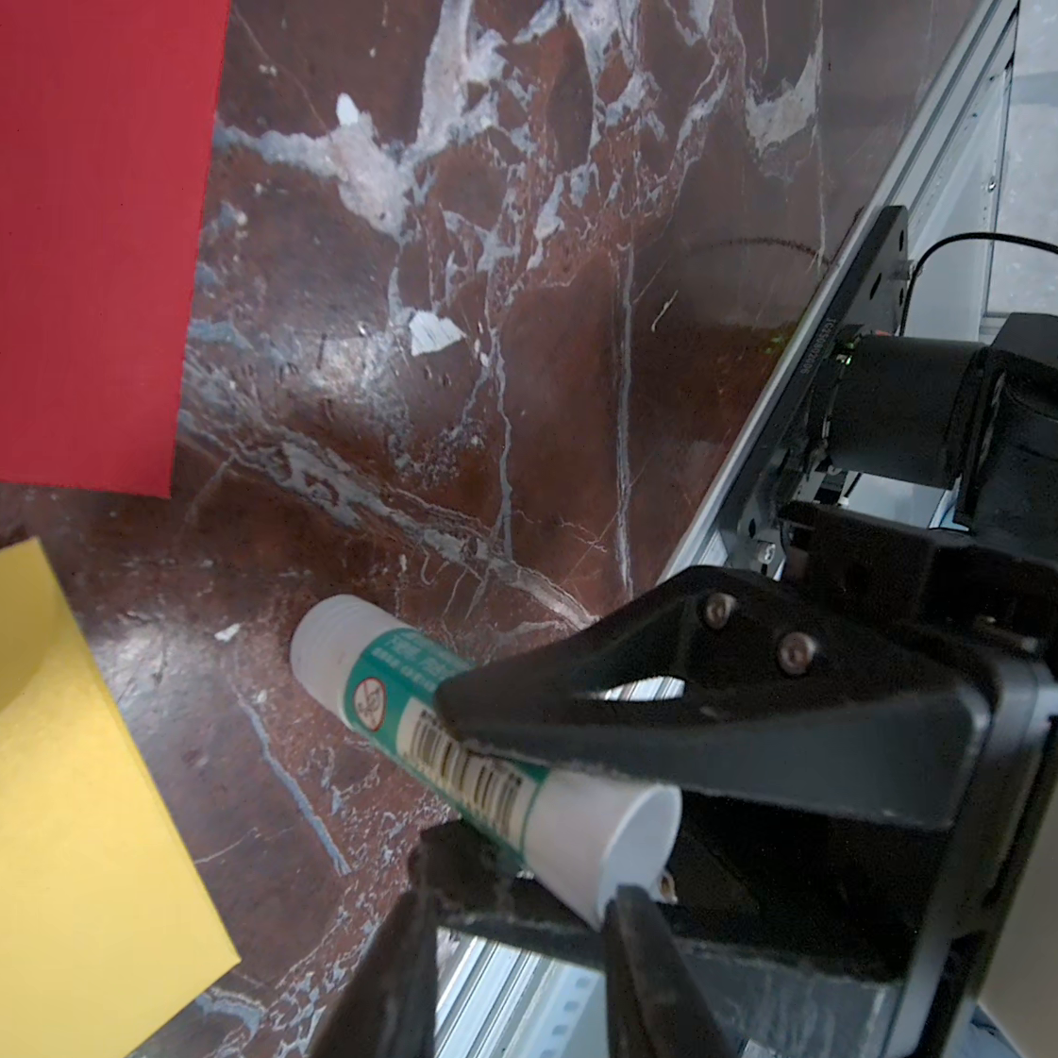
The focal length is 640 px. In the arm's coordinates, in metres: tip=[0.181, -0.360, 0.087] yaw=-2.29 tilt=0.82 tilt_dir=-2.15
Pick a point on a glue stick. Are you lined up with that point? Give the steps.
Glue stick: pixel (380, 685)
Going straight down, the gripper lands at: (509, 909)
Gap right in the picture: about 0.008 m (measured parallel to the ground, though from here the point appears left of the landing spot)
Gap up in the picture: about 0.015 m
Picture right, in the arm's axes = (cos(yaw), sin(yaw)) = (cos(-2.29), sin(-2.29)) = (-0.659, -0.752)
Picture up, in the arm's axes = (-sin(yaw), cos(yaw)) = (0.752, -0.659)
Move = gap right * picture right + gap up * picture up = 0.008 * (-0.659, -0.752) + 0.015 * (0.752, -0.659) = (0.006, -0.016) m
New position = tip + move = (0.181, -0.360) + (0.006, -0.016) = (0.187, -0.376) m
Distance to move = sqrt(0.006^2 + (-0.016)^2) = 0.017 m
Lined up (within 0.02 m)? 0.017 < 0.02, so yes
